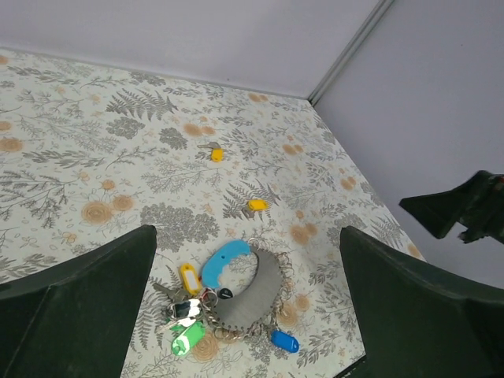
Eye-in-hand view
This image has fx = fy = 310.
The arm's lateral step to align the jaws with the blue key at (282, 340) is 0.045 m right.
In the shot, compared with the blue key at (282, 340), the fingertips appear higher.
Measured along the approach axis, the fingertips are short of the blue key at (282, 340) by 0.037 m.
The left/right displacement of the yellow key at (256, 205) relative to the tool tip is 0.009 m right.
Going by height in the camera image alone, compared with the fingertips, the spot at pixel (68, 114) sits higher.
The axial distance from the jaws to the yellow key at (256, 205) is 0.280 m.
